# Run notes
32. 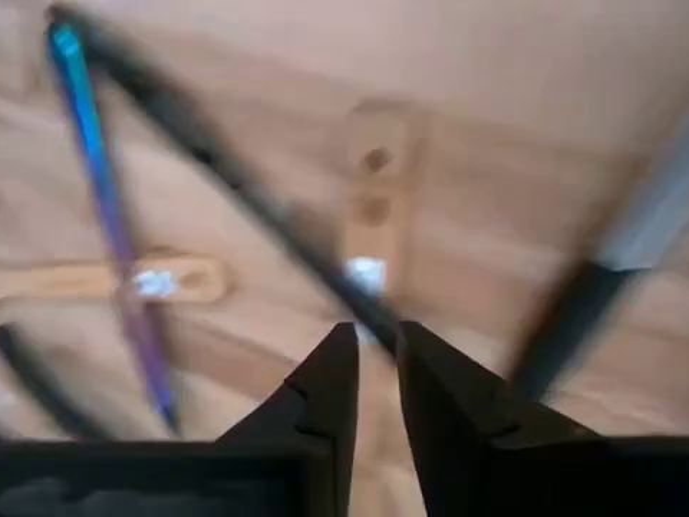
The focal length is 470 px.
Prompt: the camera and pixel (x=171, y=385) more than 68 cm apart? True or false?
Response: false

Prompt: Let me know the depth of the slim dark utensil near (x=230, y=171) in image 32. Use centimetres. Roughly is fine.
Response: 21 cm

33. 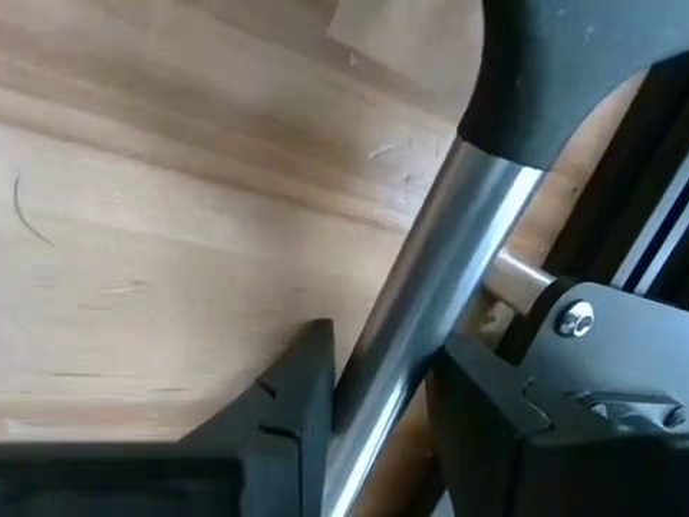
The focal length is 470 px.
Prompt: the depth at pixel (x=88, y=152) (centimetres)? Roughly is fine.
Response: 8 cm

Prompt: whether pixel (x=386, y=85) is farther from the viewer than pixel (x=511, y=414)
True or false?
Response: true

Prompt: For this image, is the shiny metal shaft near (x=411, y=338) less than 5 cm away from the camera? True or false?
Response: false

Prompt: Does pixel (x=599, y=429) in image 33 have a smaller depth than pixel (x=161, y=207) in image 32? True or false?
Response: true

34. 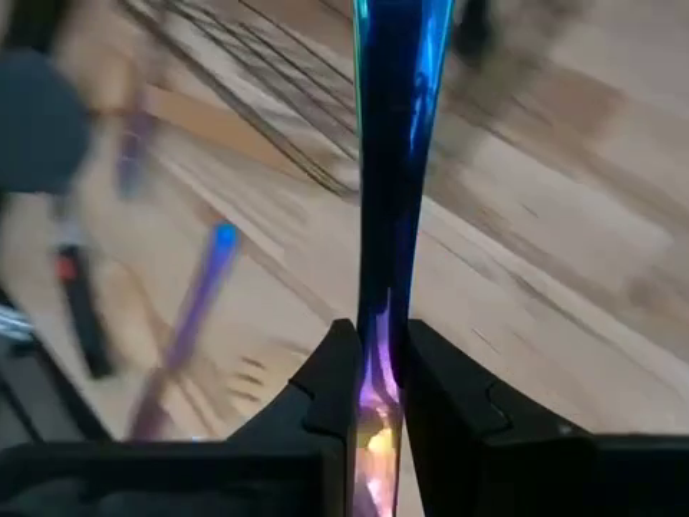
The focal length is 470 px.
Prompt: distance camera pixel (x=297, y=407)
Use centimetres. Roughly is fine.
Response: 7 cm

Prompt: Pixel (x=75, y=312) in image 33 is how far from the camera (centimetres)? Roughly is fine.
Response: 9 cm

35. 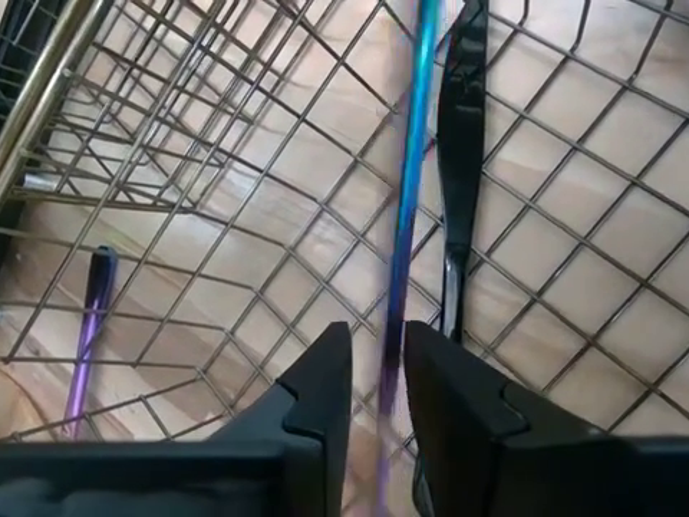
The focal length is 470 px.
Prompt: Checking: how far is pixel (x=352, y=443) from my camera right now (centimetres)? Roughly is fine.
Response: 21 cm

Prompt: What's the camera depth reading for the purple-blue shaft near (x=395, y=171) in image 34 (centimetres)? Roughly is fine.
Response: 8 cm

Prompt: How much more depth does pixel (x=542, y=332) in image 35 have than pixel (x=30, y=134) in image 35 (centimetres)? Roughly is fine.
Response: 5 cm

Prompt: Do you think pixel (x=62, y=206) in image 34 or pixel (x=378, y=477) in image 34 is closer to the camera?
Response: pixel (x=378, y=477) in image 34

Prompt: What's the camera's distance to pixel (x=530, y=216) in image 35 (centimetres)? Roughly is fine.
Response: 19 cm

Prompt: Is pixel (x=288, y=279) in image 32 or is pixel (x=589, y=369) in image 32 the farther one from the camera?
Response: pixel (x=288, y=279) in image 32

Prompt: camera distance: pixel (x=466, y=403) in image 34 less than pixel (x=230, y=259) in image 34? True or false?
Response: true

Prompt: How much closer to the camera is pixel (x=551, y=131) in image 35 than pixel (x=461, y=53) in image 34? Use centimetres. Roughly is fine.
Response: 6 cm

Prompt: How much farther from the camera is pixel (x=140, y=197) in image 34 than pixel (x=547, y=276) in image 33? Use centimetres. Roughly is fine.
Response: 25 cm

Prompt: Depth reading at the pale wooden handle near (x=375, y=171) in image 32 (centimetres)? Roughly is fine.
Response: 18 cm

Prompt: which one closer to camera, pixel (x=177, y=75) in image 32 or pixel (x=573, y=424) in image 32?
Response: pixel (x=573, y=424) in image 32

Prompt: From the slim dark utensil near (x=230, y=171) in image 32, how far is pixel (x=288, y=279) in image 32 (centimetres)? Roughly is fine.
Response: 6 cm

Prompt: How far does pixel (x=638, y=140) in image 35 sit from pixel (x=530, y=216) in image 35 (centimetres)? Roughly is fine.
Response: 5 cm

